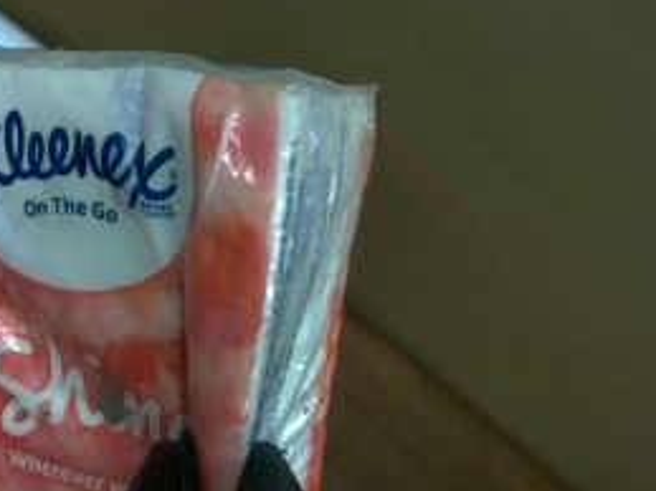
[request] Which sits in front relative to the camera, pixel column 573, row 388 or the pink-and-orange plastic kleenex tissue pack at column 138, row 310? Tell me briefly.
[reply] Going with the pink-and-orange plastic kleenex tissue pack at column 138, row 310.
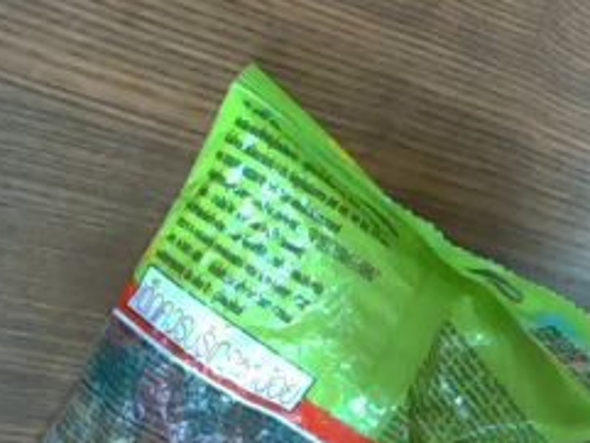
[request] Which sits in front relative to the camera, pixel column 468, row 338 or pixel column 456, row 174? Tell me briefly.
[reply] Going with pixel column 468, row 338.
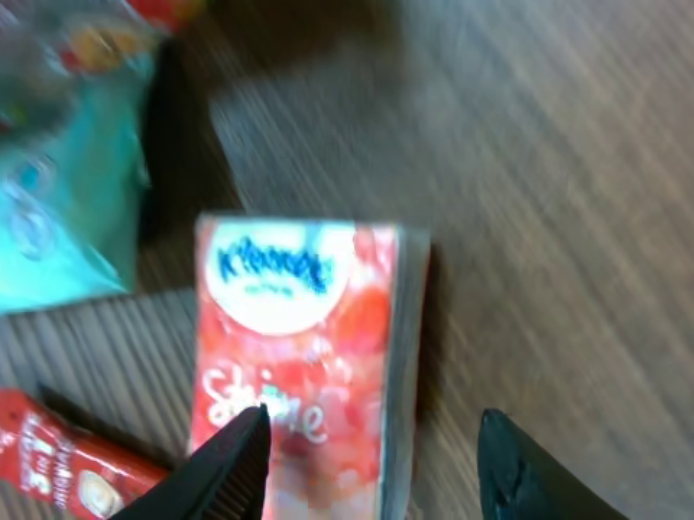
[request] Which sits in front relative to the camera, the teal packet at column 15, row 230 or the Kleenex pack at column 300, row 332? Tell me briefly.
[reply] Going with the Kleenex pack.
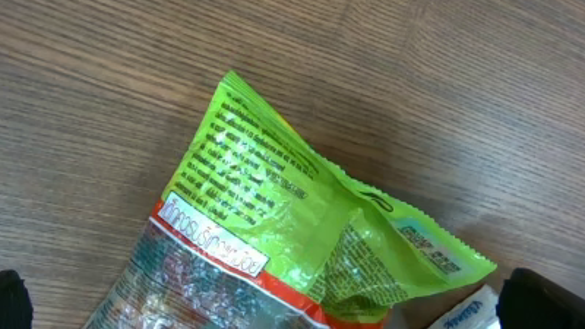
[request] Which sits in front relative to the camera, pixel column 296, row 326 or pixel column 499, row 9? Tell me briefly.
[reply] Going with pixel column 296, row 326.
